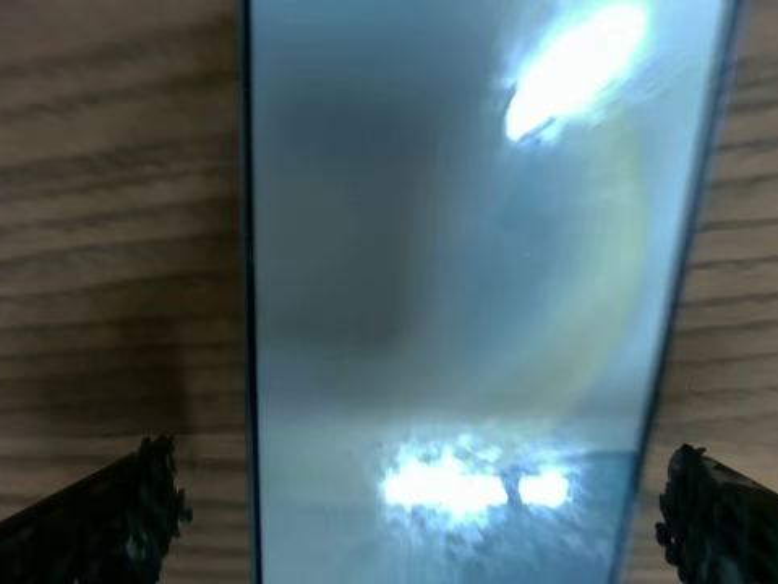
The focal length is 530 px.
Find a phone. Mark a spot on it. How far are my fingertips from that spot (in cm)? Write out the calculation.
Where the fingertips would meet: pixel (422, 480), depth ~ 9.5 cm
Phone: pixel (478, 130), depth ~ 8.8 cm
Forward = object depth - fingertip depth = 8.8 - 9.5 = -0.7 cm
Right of the fingertips ~ 1.0 cm
Down from the fingertips ~ -6.1 cm
Distance = sqrt(forward**2 + right**2 + down**2) = sqrt((-0.7)**2 + 1.0**2 + (-6.1)**2) = 6.2 cm
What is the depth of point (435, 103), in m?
0.087
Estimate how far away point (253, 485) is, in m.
0.109
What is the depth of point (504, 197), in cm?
9.2
